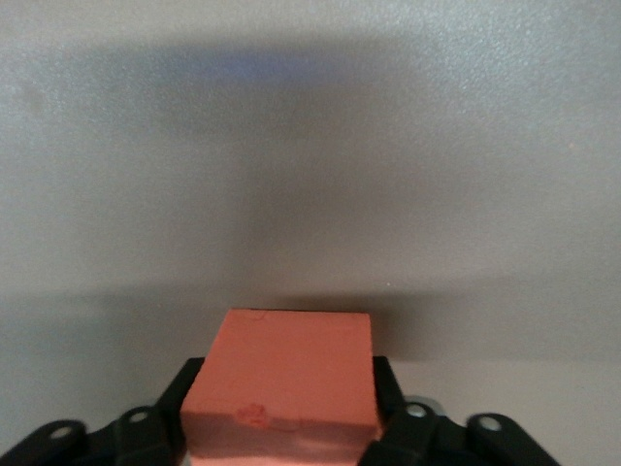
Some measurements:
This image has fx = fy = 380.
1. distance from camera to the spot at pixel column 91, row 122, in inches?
Somewhere near 5.5 inches.
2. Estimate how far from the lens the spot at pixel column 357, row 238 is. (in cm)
It's 14.7 centimeters away.
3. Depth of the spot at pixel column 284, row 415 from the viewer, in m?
The camera is 0.111 meters from the spot at pixel column 284, row 415.
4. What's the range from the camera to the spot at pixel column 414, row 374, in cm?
Around 16.9 centimeters.
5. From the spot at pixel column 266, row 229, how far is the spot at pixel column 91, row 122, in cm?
Straight line: 7.7 centimeters.
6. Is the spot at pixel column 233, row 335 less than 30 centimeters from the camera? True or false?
true
